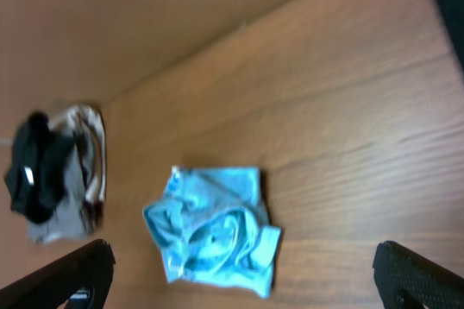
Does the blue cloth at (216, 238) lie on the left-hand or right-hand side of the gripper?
Pretty sure it's left.
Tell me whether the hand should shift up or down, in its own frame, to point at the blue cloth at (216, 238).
Go down.
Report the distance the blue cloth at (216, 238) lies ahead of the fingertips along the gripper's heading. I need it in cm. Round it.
Estimated 27 centimeters.
